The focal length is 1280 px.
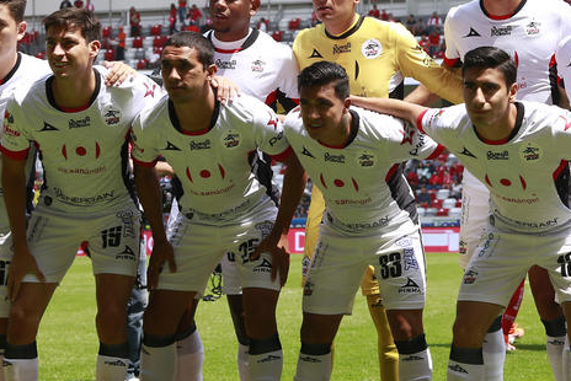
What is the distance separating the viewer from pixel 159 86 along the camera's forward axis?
7.31 meters

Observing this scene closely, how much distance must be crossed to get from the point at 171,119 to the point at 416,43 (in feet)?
5.38

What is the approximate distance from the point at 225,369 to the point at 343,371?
109 cm

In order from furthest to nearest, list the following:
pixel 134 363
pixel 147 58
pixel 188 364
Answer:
1. pixel 147 58
2. pixel 134 363
3. pixel 188 364

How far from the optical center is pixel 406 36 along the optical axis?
7523 mm

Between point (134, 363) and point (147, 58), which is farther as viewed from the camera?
point (147, 58)

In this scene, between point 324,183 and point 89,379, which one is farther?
point 89,379

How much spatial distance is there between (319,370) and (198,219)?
41.2 inches

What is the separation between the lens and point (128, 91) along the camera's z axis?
274 inches

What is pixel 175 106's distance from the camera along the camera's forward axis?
670 centimetres

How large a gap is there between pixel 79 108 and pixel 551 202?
2.52 metres

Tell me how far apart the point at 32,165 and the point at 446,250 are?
26.6 meters

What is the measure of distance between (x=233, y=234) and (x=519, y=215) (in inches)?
61.9

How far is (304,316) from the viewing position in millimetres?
6884

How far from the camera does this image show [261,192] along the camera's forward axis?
712cm

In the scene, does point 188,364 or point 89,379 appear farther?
point 89,379

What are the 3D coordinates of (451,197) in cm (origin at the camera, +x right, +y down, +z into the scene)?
(502, 21, 3862)

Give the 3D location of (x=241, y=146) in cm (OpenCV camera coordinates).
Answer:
(-23, -23, 681)

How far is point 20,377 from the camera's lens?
6.94 metres

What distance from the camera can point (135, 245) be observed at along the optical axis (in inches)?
276

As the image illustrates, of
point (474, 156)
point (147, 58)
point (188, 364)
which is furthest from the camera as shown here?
point (147, 58)

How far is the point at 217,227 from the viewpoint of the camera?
6.92 metres

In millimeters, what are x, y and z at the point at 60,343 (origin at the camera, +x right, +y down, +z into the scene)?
(-2358, 1613, 13726)
